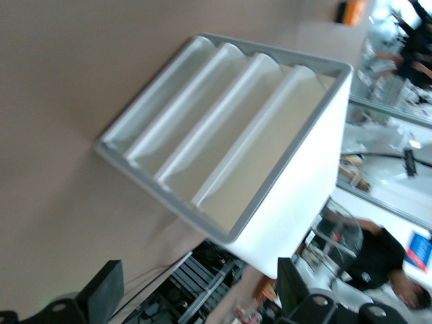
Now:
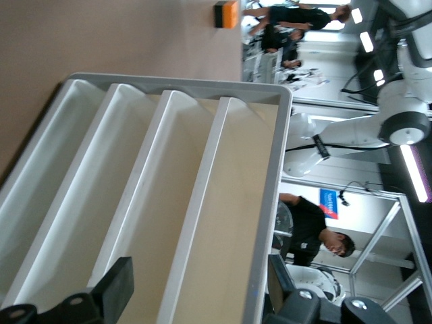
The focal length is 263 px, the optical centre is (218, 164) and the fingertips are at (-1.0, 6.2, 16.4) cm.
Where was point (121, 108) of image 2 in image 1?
[225, 62]
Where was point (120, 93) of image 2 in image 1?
[228, 51]
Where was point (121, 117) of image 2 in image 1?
[222, 69]
